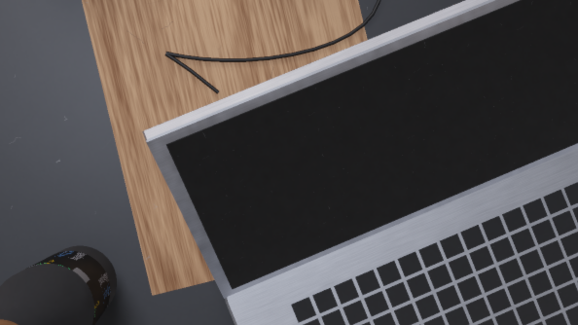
From the viewpoint of this photo, point (487,324) is 21.9 inches away.
Between the bottle at (38,317) and the laptop at (450,209), the distance is 13.5 inches.
How much farther the laptop at (450,209) is than the bottle at (38,317) from the camera: 8.4 inches.
The depth of point (136,130) is 21.0 inches.
